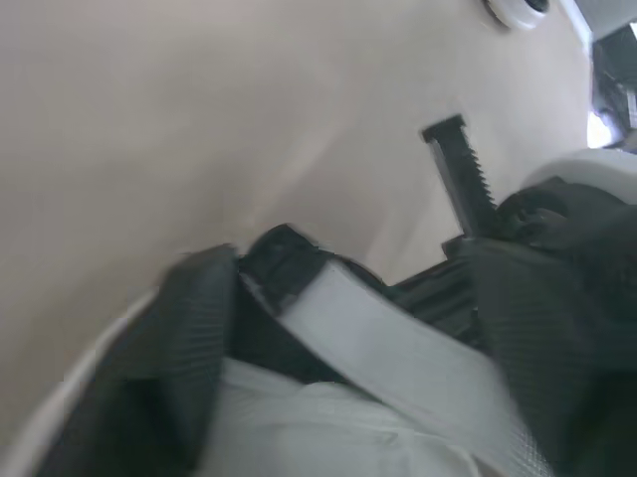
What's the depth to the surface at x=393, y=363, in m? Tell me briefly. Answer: From the viewpoint of this photo, the surface at x=393, y=363 is 0.093 m away.
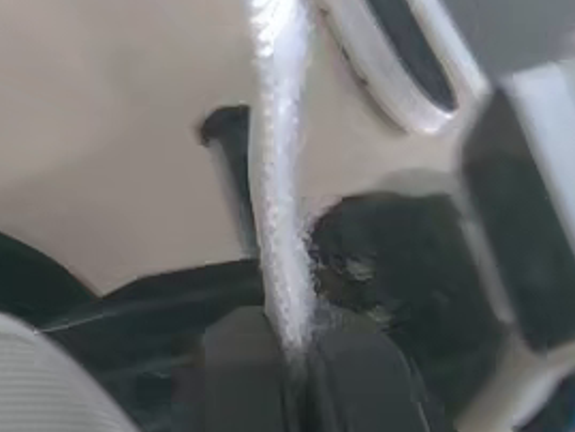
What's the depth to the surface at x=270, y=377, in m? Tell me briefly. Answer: From the viewpoint of this photo, the surface at x=270, y=377 is 0.073 m away.
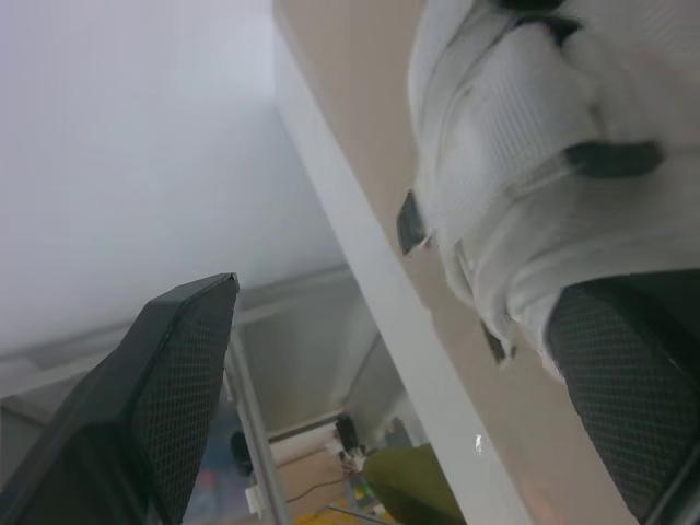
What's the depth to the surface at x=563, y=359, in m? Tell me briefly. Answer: From the viewpoint of this photo, the surface at x=563, y=359 is 0.088 m away.
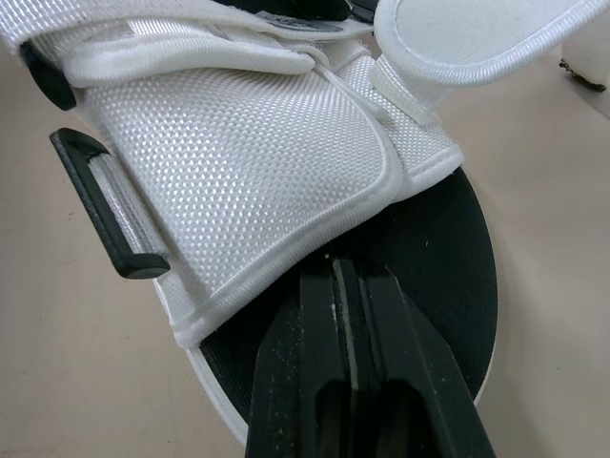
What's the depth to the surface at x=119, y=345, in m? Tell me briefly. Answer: From the viewpoint of this photo, the surface at x=119, y=345 is 0.109 m away.
